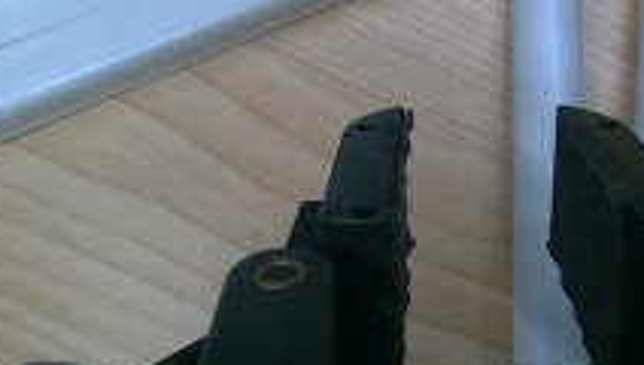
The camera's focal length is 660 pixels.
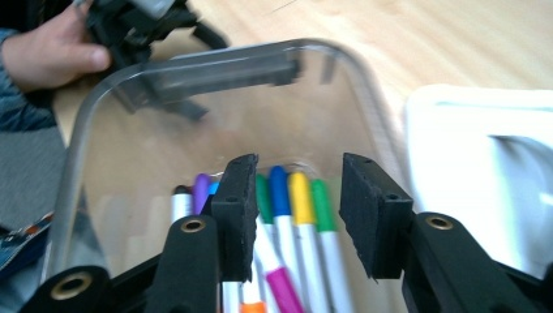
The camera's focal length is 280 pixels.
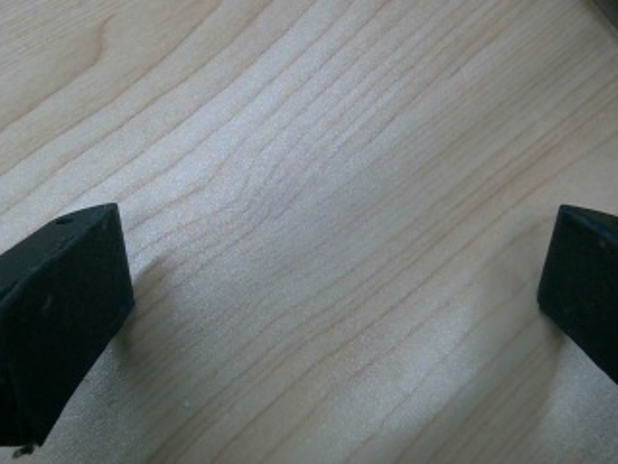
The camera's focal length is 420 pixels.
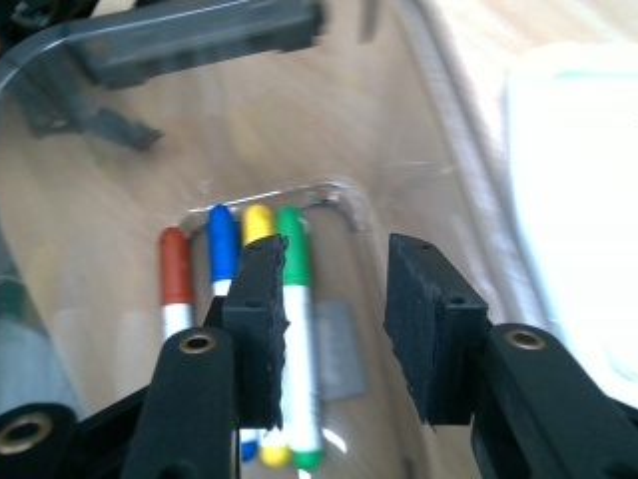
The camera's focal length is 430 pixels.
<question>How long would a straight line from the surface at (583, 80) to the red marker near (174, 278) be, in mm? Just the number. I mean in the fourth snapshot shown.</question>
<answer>272</answer>
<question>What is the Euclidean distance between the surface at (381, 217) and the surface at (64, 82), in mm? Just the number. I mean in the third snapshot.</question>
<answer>97</answer>
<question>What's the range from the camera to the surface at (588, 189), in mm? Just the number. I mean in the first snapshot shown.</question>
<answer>80</answer>
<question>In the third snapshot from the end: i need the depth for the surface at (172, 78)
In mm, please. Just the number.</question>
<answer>174</answer>
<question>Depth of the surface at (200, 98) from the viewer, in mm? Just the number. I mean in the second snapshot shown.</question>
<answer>194</answer>
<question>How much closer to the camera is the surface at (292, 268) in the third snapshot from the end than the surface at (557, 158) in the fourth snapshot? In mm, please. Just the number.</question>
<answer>38</answer>
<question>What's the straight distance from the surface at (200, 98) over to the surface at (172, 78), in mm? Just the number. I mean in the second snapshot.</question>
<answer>24</answer>
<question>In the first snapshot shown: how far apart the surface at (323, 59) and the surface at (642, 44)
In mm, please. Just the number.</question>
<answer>70</answer>
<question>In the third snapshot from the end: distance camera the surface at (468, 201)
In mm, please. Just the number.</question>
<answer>241</answer>
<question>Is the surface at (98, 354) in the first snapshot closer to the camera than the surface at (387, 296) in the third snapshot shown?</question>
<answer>No</answer>
